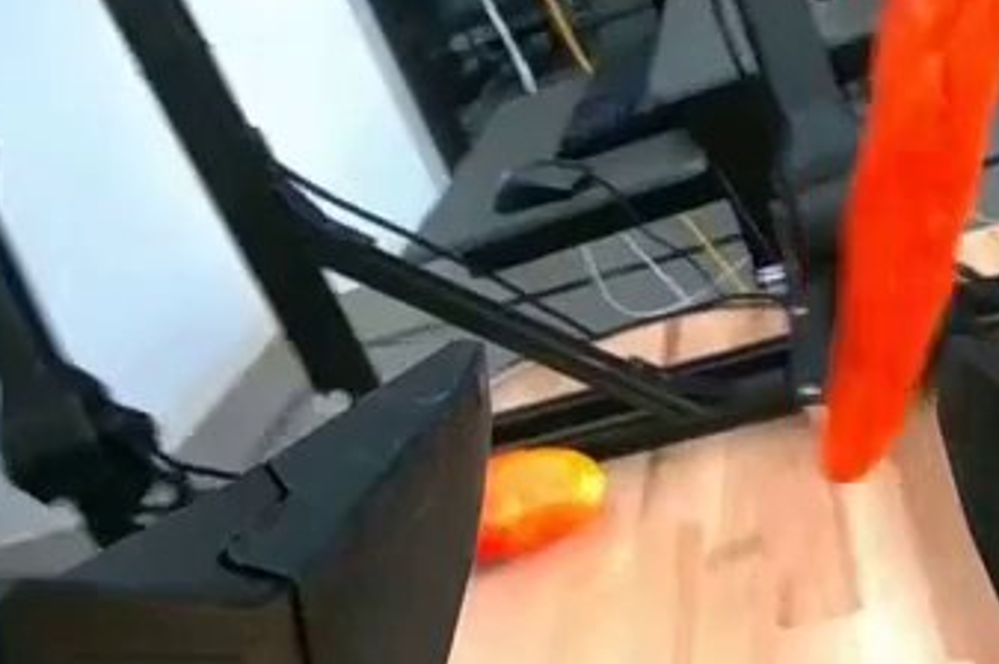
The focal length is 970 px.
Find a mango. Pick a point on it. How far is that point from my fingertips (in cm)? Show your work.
Where the fingertips would meet: pixel (732, 373), depth ≈ 10.9 cm
Mango: pixel (535, 499), depth ≈ 59.6 cm
Forward = object depth − fingertip depth = 59.6 − 10.9 = 48.7 cm
Right of the fingertips ≈ -7.5 cm
Down from the fingertips ≈ 16.1 cm
Straight-line distance = √(forward² + right² + down²) = √(48.7² + (-7.5)² + 16.1²) = 51.8 cm
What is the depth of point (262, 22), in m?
3.30
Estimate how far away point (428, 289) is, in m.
0.65
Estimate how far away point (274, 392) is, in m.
3.33
